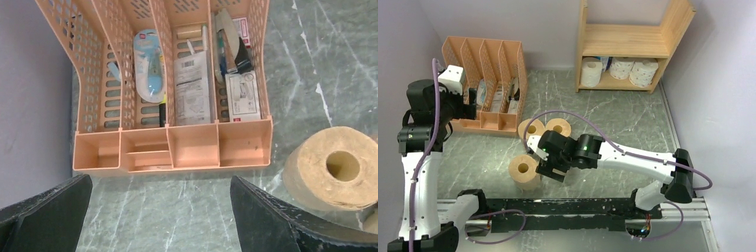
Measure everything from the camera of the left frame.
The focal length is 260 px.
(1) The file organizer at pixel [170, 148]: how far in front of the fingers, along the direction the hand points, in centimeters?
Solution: approx. 19.6 cm
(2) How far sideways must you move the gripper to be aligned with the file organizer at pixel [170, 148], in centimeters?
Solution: left by 0.2 cm
